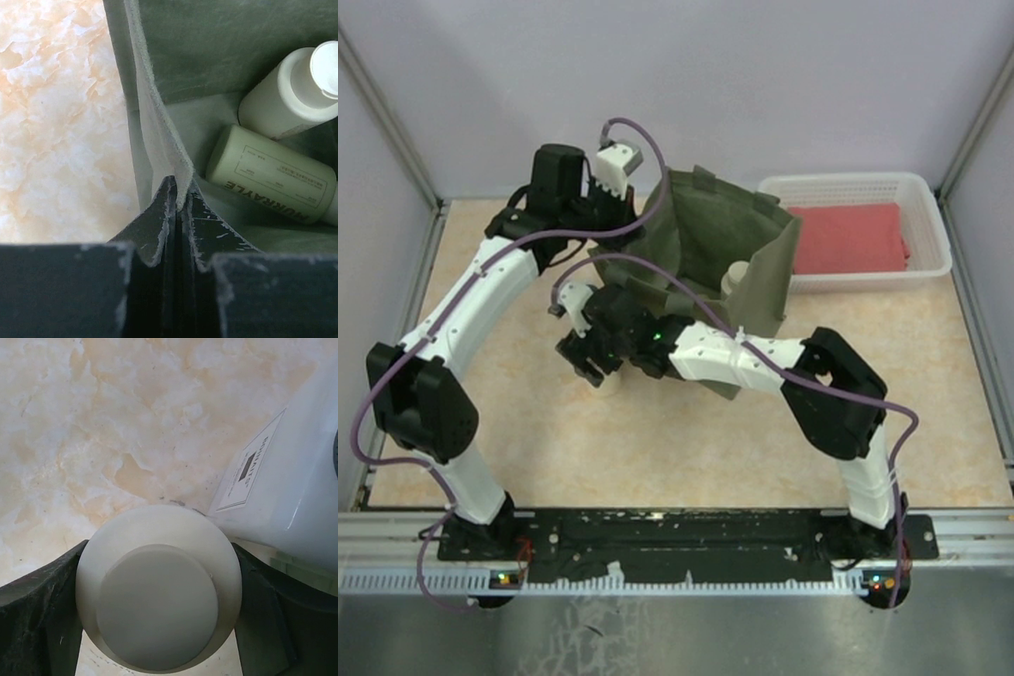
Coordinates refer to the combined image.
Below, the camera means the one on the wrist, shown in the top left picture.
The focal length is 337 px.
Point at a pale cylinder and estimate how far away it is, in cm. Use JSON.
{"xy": [278, 187], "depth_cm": 32.9}
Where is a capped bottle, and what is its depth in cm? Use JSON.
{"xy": [303, 92], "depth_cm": 27.2}
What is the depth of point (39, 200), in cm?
36.6
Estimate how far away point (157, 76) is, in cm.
30.5
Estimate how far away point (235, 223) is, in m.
0.375
